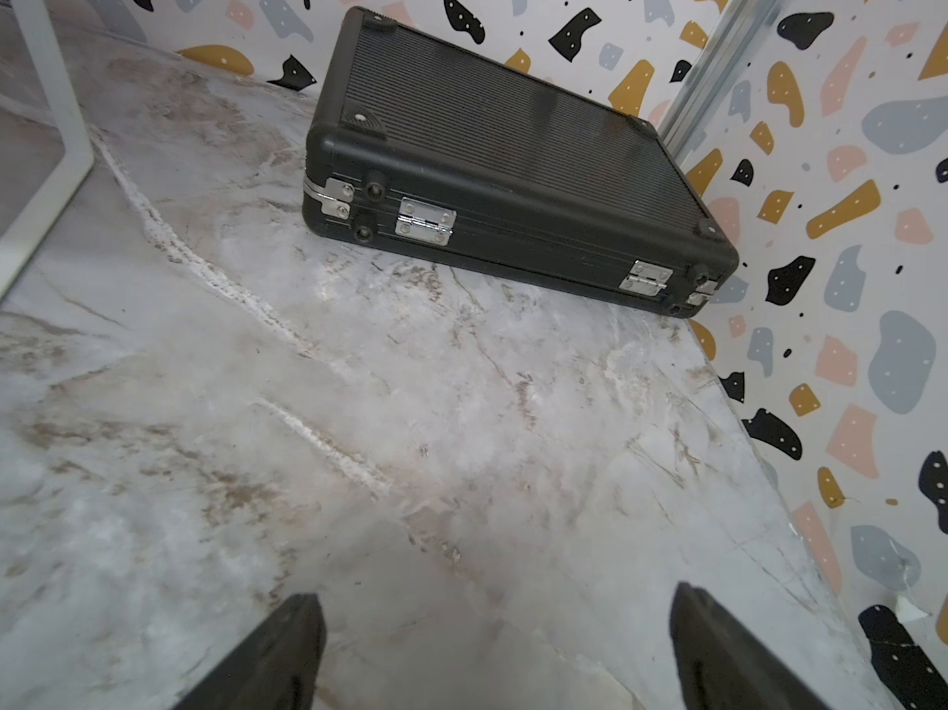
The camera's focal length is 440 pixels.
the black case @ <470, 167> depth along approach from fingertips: 22 cm
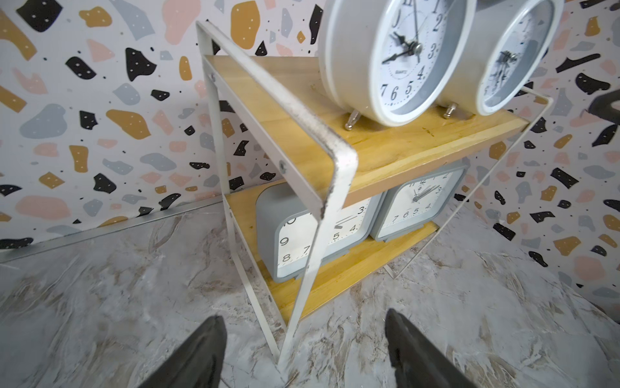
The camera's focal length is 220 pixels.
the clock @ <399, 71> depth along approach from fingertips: 9 cm
